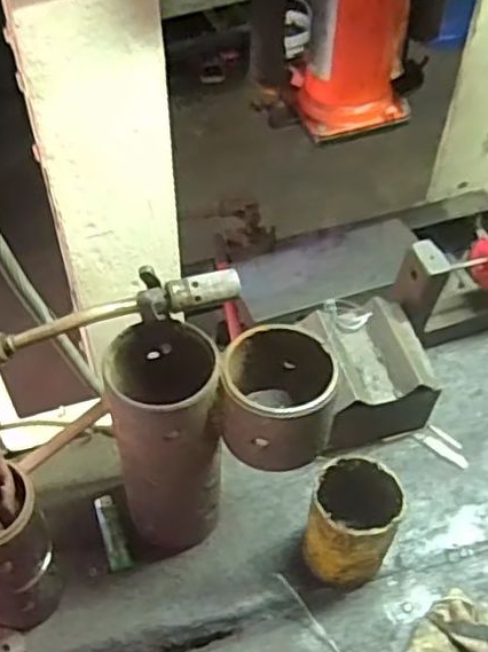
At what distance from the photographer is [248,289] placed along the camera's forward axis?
1.173 metres

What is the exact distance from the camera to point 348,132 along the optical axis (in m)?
0.961

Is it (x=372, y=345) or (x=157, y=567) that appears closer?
(x=157, y=567)

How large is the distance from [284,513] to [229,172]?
6.230 feet

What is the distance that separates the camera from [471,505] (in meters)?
0.747

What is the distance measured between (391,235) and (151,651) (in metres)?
0.798

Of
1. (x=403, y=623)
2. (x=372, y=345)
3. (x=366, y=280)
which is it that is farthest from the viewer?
(x=366, y=280)

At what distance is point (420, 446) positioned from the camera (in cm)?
79.7

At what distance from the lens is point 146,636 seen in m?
0.648

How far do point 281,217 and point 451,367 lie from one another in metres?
1.639

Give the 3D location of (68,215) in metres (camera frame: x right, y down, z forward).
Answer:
(-0.188, -0.114, 0.794)

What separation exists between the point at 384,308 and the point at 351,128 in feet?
0.924

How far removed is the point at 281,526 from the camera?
729 millimetres

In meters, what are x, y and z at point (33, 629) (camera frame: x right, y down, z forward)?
(-0.192, 0.278, 0.633)

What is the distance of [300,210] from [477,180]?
103.0 centimetres

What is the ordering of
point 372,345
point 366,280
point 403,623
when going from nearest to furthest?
point 403,623 < point 372,345 < point 366,280

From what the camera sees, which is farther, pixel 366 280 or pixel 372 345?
pixel 366 280

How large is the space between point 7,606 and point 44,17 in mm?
502

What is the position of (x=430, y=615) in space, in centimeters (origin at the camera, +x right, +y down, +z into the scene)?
(17.0, 26.6, 66.4)

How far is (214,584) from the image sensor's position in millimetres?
684

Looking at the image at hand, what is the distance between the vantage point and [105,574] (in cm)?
67.9

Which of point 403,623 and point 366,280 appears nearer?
point 403,623

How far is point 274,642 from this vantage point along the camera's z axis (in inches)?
25.59
